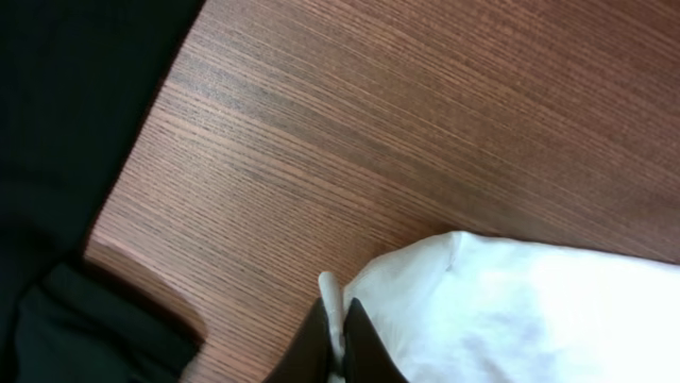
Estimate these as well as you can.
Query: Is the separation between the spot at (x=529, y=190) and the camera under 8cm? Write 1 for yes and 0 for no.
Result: 0
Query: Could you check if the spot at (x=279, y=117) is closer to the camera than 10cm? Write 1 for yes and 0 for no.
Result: 0
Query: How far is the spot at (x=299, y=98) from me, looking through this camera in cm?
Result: 17.2
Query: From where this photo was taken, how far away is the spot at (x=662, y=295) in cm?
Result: 18.3
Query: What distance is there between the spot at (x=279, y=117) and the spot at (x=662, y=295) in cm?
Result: 22.3
